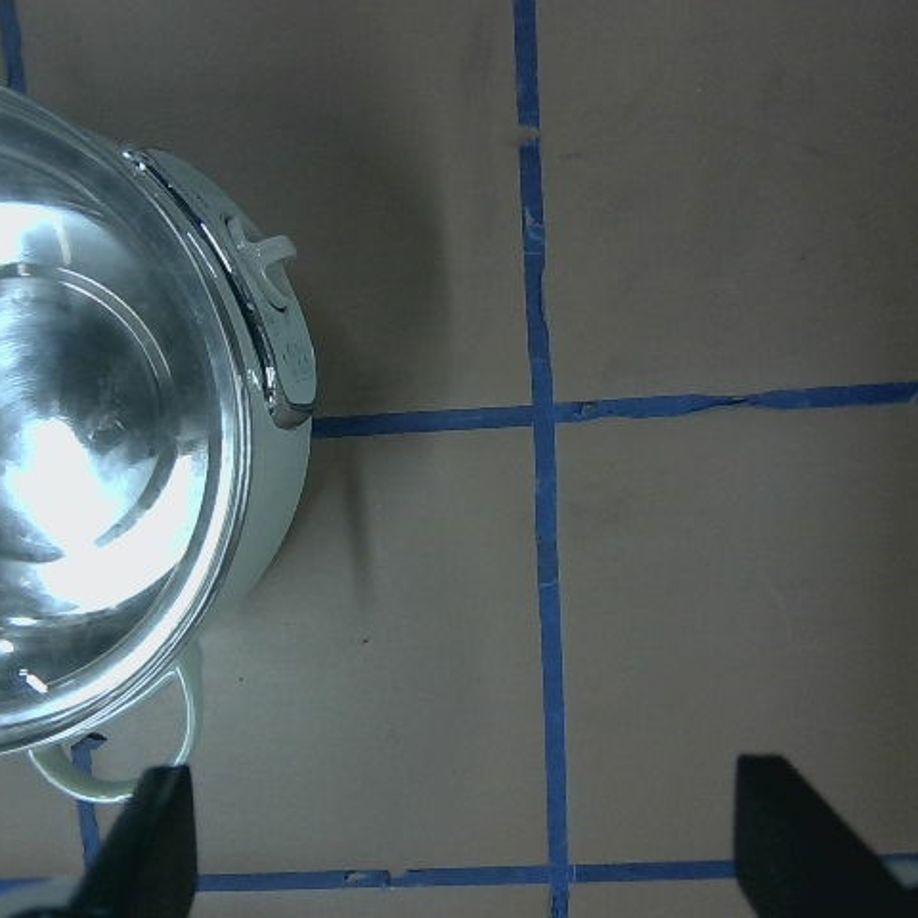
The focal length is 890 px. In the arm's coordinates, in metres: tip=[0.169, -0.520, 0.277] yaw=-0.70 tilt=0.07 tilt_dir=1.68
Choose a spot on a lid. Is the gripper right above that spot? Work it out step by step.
Lid: at (64, 383)
Spot straight below the gripper: (449, 541)
Offset right in the image ≈ -0.161 m
Offset up in the image ≈ 0.080 m
Image right, in the arm's axes = (cos(yaw), sin(yaw)) = (cos(-0.70), sin(-0.70)) = (0.765, -0.644)
Image up, in the arm's axes = (-sin(yaw), cos(yaw)) = (0.644, 0.765)
Move = offset right × image right + offset up × image up = -0.161 × (0.765, -0.644) + 0.080 × (0.644, 0.765) = (-0.072, 0.165) m
New position = tip + move = (0.169, -0.520) + (-0.072, 0.165) = (0.097, -0.355) m
Length of the move = √((-0.072)² + 0.165²) = 0.180 m
Lined up (within 0.02 m)? 0.180 ≥ 0.02, so no
